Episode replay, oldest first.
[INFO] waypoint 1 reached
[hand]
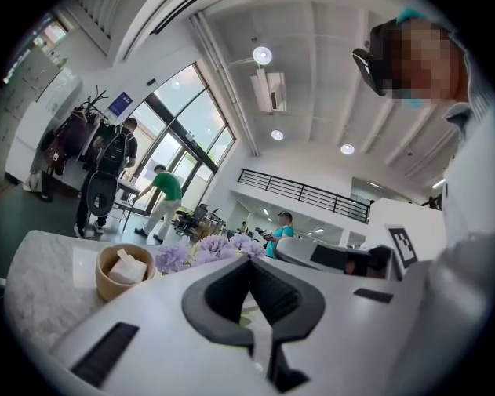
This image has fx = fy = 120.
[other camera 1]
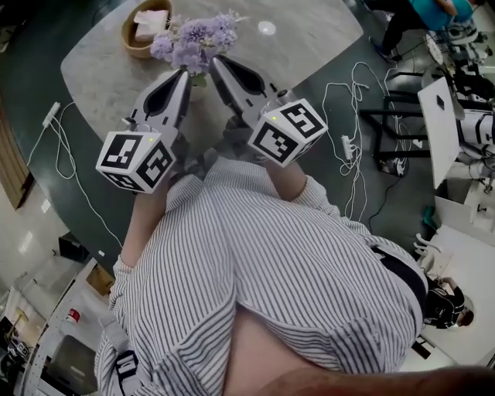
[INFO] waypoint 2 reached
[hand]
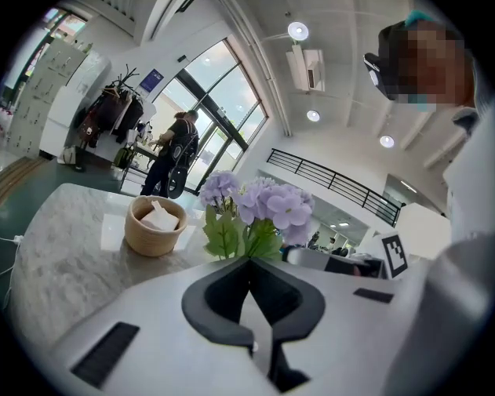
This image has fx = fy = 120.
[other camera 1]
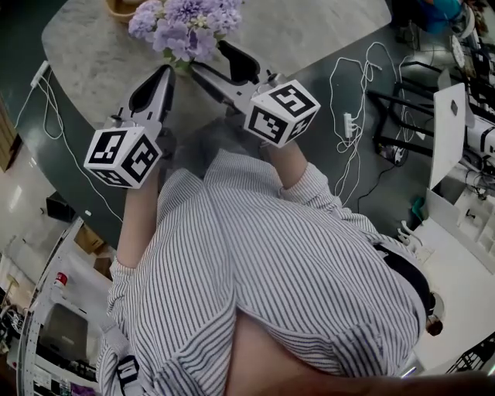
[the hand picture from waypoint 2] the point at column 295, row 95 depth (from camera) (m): 4.35
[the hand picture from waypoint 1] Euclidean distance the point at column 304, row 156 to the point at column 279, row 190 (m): 2.40
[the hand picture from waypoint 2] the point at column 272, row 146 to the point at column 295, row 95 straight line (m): 2.82
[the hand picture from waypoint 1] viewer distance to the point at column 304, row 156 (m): 5.76
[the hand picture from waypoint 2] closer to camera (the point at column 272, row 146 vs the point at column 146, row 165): point at column 146, row 165
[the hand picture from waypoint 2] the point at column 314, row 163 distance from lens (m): 4.90
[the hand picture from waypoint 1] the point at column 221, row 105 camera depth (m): 3.92
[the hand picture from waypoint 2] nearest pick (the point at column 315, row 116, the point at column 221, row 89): point at column 221, row 89
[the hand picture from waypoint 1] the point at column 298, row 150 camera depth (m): 5.98
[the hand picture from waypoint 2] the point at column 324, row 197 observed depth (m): 4.40
